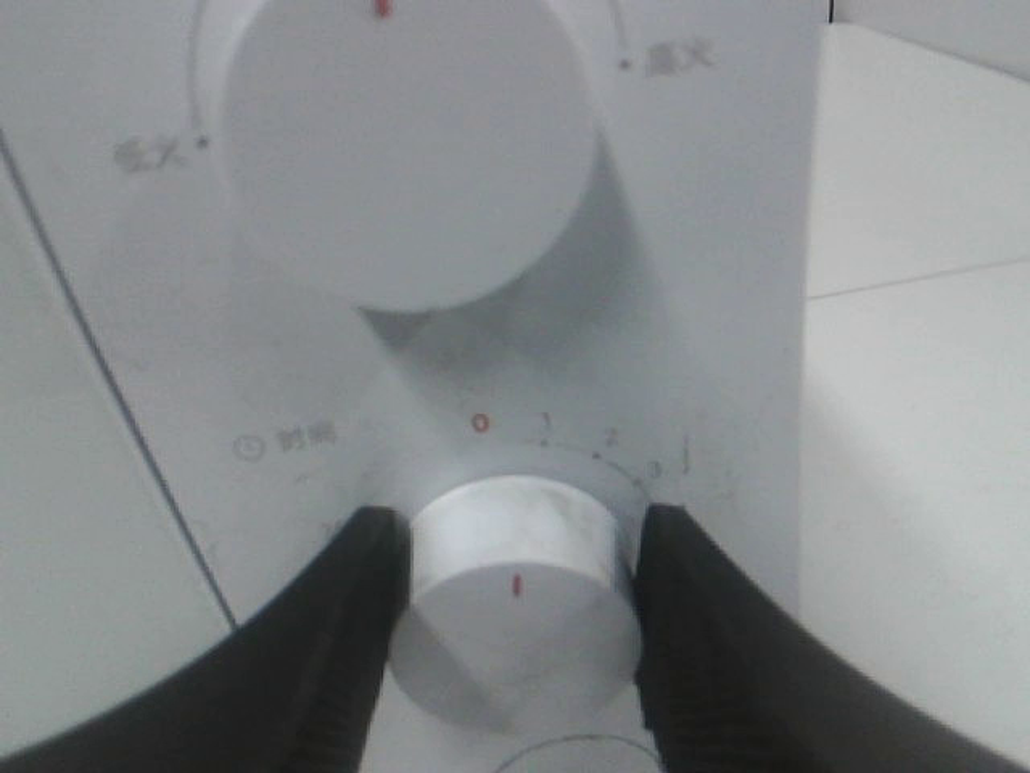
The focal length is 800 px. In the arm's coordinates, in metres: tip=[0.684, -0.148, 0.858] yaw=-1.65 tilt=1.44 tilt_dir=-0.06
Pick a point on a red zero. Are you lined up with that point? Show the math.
Red zero: pixel (478, 424)
Going straight down, the gripper lands at: (517, 567)
Gap right in the image ≈ -0.001 m
Gap up in the image ≈ 0.002 m
Image right, in the arm's axes = (cos(yaw), sin(yaw)) = (cos(-1.65), sin(-1.65)) = (-0.079, -0.997)
Image up, in the arm's axes = (-sin(yaw), cos(yaw)) = (0.997, -0.079)
Move = gap right * image right + gap up * image up = -0.001 * (-0.079, -0.997) + 0.002 * (0.997, -0.079) = (0.002, 0.001) m
Goal = tip + move = (0.684, -0.148) + (0.002, 0.001) = (0.686, -0.147) m
Length of the move = sqrt(0.002^2 + 0.001^2) = 0.002 m
Lined up (within 0.02 m)? 0.002 < 0.02, so yes
